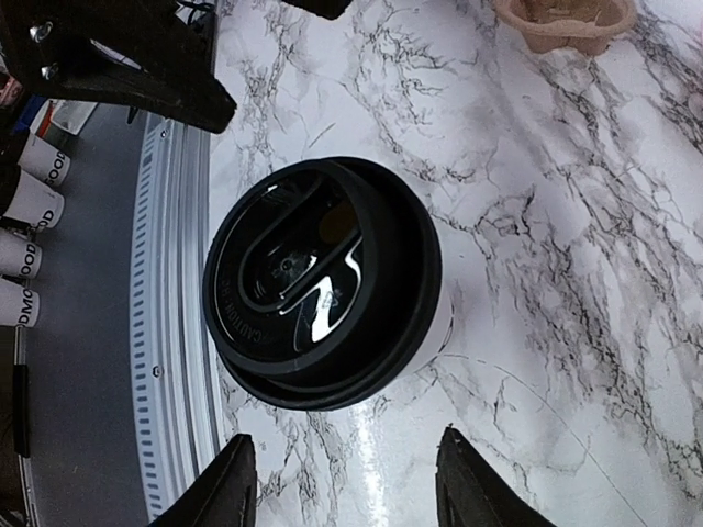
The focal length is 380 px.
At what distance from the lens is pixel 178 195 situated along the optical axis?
1.178 feet

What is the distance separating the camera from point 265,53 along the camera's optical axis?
0.366m

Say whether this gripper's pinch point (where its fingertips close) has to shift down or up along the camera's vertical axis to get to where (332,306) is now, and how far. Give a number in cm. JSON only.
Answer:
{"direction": "up", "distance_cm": 3.9}

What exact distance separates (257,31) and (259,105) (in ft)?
0.451

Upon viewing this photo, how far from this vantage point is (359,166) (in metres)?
0.128

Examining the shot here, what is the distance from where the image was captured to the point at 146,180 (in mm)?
398

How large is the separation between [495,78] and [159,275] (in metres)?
0.340

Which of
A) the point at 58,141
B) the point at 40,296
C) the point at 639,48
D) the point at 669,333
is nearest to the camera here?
the point at 669,333

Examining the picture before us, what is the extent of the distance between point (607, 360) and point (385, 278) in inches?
6.09

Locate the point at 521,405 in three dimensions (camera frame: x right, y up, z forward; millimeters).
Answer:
(97, -79, 181)

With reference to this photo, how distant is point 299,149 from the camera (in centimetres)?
29.9

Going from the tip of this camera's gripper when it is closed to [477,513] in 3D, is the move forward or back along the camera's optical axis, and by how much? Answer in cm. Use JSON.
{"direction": "back", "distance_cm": 3.1}

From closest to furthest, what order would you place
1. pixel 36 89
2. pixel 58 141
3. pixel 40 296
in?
1. pixel 36 89
2. pixel 40 296
3. pixel 58 141

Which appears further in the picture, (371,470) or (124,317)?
(124,317)

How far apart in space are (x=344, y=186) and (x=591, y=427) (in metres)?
0.180

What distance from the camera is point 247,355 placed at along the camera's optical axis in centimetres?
11.2

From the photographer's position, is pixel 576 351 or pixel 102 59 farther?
pixel 576 351

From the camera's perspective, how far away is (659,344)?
0.504 feet

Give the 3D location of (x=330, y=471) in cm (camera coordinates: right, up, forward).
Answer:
(-0.8, -13.4, 21.7)

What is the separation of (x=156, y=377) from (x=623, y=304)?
0.358m

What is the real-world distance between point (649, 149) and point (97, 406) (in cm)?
55.2

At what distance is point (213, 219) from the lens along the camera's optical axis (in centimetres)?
32.2

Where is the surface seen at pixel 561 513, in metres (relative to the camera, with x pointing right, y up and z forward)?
(0.120, -0.138, 0.152)

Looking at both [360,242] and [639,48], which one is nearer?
[360,242]

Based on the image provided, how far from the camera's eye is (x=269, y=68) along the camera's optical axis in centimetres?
35.3

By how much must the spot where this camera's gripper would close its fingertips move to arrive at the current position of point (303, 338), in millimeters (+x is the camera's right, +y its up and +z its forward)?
(-12, 30, 12)

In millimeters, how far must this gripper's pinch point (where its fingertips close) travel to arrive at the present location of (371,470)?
136
